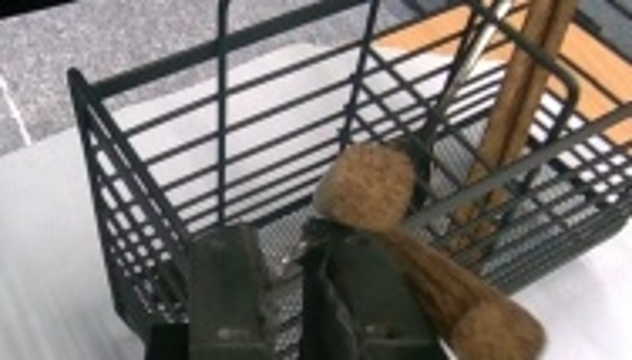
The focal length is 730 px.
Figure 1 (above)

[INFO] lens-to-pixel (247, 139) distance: 37.1cm
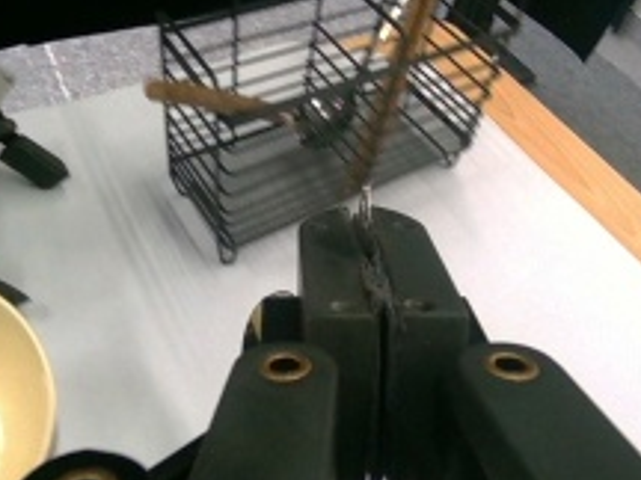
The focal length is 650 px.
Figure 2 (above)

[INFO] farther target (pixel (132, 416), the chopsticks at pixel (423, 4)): the chopsticks at pixel (423, 4)
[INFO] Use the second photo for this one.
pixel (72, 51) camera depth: 150.7cm
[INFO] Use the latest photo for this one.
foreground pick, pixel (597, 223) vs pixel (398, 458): pixel (398, 458)
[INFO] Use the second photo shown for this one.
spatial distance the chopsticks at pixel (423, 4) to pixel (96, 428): 31.7cm
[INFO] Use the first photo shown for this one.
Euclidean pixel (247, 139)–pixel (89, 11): 118.9cm
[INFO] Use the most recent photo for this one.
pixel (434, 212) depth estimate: 45.9cm
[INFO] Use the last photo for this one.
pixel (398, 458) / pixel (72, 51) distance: 161.9cm
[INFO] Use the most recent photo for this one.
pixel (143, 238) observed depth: 40.9cm
